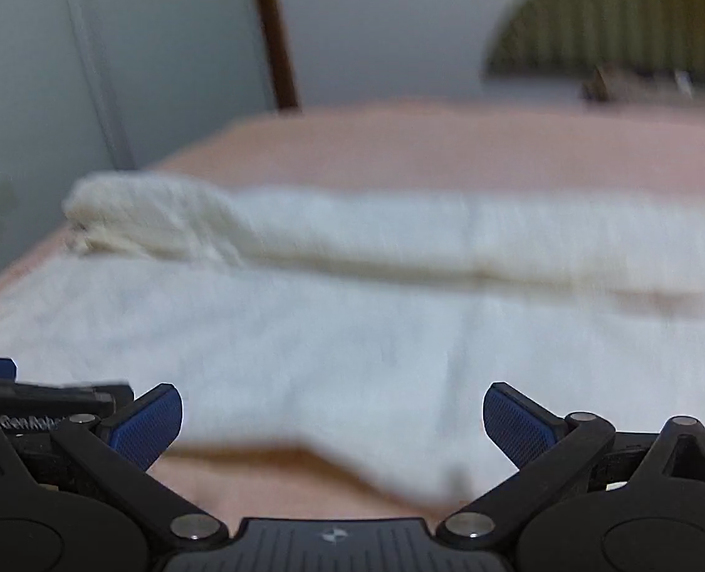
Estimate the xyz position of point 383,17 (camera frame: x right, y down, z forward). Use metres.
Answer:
(0.116, -0.978, 1.493)

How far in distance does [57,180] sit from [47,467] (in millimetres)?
1046

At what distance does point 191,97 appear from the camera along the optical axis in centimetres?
127.3

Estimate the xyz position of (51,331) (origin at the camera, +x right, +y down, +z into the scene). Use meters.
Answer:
(-0.277, 0.042, 0.363)

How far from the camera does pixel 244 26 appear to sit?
147.4cm

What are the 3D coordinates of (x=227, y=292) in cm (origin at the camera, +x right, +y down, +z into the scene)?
(-10.5, 0.6, 38.4)

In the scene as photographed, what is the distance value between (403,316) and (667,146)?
0.582 metres

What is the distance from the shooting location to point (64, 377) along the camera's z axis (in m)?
0.306

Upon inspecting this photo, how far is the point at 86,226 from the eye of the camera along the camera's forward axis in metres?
0.469

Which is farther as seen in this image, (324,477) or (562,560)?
(324,477)

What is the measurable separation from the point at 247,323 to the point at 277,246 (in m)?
0.078

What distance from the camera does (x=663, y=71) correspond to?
1166mm

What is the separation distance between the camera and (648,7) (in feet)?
3.523

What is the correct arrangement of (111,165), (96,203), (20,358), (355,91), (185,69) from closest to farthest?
(20,358) → (96,203) → (111,165) → (185,69) → (355,91)

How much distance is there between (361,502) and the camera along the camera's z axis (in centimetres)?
21.0

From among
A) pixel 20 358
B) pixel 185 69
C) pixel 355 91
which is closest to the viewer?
pixel 20 358

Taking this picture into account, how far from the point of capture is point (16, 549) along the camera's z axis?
4.3cm

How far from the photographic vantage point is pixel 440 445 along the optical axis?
23.3cm

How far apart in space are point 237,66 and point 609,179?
135.9 cm

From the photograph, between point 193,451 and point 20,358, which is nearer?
point 193,451

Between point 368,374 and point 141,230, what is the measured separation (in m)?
0.299

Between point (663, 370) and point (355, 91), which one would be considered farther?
point (355, 91)

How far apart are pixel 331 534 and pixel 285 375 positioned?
242mm
